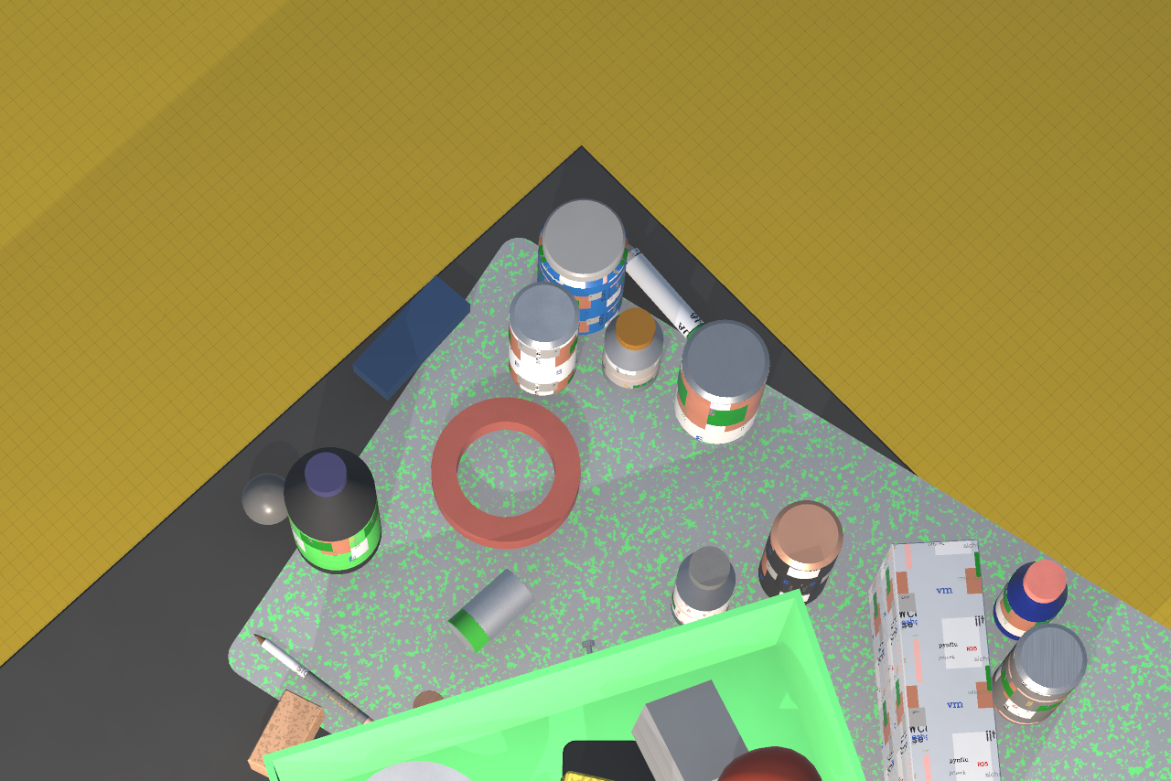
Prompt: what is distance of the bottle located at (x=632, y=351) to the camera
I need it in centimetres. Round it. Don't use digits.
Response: Two hundred forty-six centimetres.

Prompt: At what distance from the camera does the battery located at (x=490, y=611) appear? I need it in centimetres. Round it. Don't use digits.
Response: Two hundred forty-six centimetres.

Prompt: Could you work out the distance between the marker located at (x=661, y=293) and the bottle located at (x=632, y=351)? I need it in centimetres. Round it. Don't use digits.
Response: Ten centimetres.

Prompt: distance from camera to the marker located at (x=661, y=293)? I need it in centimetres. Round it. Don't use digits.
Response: Two hundred fifty-five centimetres.

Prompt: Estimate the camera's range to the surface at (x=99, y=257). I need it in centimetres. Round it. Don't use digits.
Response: Three hundred thirty-nine centimetres.

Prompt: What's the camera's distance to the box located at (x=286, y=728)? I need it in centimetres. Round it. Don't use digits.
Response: Two hundred forty-two centimetres.

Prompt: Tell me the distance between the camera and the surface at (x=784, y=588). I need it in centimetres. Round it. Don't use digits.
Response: Two hundred forty-four centimetres.

